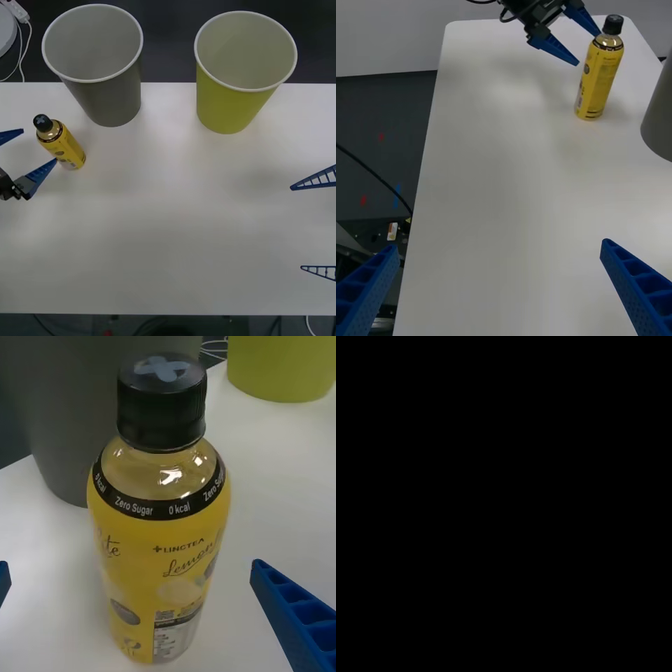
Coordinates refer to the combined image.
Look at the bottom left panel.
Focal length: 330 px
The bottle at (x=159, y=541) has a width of 5.7 centimeters.
